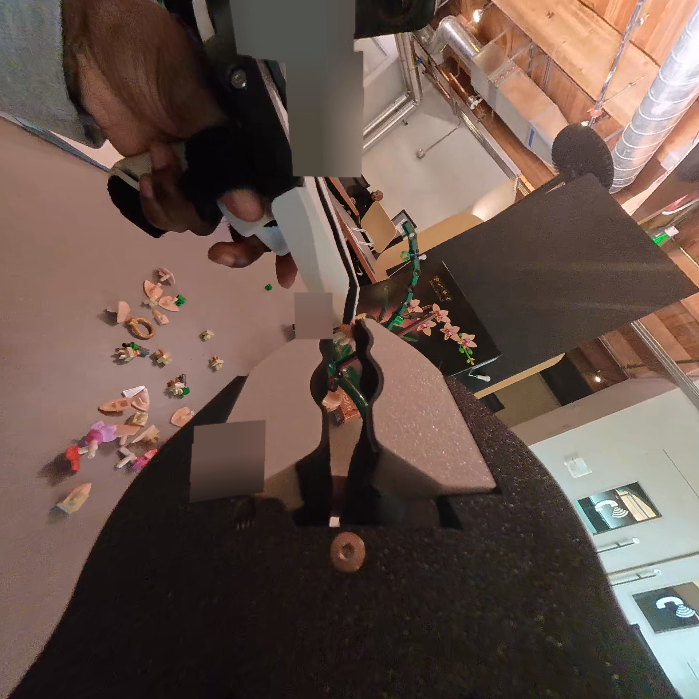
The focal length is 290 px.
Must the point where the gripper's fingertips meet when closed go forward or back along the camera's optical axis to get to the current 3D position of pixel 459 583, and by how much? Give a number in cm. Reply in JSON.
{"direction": "back", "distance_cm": 9.7}

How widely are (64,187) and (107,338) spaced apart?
0.478 feet

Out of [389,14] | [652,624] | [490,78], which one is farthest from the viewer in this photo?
[652,624]

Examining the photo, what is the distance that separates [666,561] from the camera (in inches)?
137.34

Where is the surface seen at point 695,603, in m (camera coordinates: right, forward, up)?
(3.959, 3.352, -2.898)

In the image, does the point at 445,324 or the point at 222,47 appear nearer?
the point at 222,47

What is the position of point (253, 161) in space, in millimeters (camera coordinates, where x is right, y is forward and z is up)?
(-37, 114, 73)

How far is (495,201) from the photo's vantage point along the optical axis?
4823 mm

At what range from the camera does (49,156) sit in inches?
9.79

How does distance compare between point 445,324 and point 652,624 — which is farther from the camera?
point 652,624

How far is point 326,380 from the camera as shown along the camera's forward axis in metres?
0.105

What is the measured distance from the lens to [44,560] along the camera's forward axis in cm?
13.7

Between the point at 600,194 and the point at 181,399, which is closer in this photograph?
the point at 181,399

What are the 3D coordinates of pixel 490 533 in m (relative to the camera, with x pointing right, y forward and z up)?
(0.027, 0.055, -0.035)

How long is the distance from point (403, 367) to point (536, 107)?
14.021ft

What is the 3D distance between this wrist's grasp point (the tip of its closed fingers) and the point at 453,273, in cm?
48.2

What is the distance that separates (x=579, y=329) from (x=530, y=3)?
4.378 metres

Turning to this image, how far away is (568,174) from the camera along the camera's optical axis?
1568mm

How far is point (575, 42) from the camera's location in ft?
8.873

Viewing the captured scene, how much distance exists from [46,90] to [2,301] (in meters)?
0.123

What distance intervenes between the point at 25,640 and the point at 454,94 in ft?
19.795

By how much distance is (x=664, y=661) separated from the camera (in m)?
3.389

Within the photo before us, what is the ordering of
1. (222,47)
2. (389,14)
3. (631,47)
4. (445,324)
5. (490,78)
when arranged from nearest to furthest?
(222,47) → (389,14) → (445,324) → (631,47) → (490,78)

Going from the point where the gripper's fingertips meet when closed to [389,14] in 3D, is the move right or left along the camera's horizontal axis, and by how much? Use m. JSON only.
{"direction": "right", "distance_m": 0.020}

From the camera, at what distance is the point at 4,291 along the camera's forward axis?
0.574 ft

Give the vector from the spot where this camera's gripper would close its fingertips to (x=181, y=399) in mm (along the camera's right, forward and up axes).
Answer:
(-136, 98, -52)

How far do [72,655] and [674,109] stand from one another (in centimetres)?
306.1
